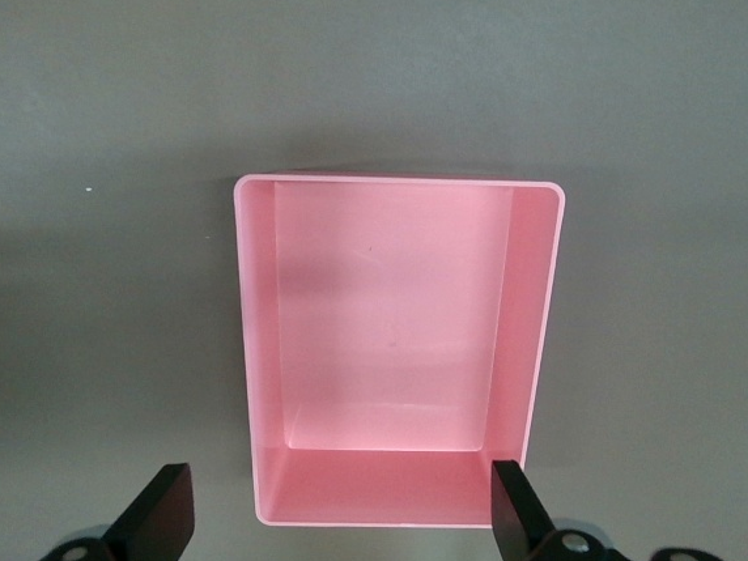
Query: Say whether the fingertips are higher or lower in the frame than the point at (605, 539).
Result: Higher.
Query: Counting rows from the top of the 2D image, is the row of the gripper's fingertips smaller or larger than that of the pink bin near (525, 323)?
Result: Larger.
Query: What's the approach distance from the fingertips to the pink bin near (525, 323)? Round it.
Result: 27 centimeters.
